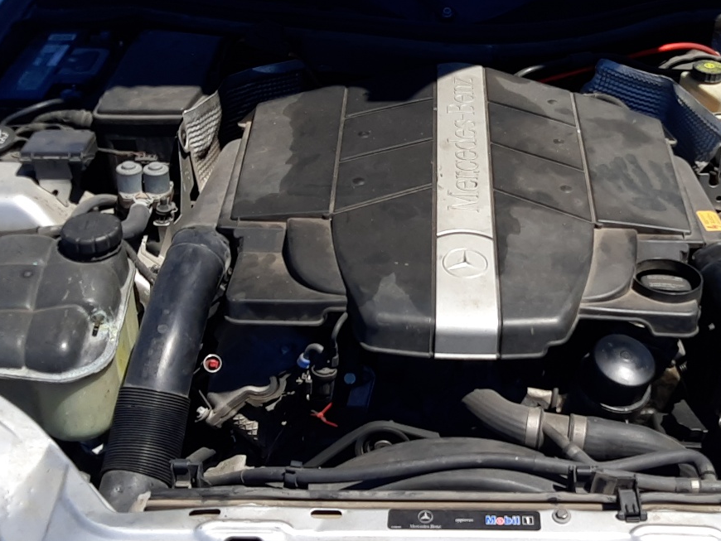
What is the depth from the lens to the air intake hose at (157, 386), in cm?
115.5
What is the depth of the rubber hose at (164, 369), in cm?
115.5
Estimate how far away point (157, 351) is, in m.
1.110
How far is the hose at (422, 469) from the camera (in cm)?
102.0
